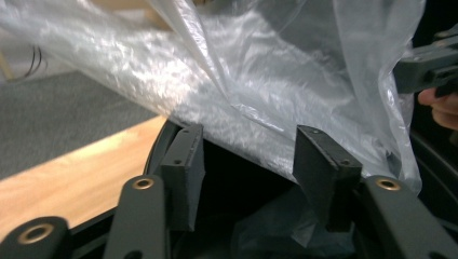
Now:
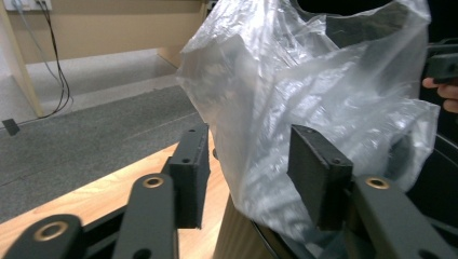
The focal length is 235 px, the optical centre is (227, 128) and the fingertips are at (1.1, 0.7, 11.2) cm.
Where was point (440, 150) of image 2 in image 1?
[421, 158]
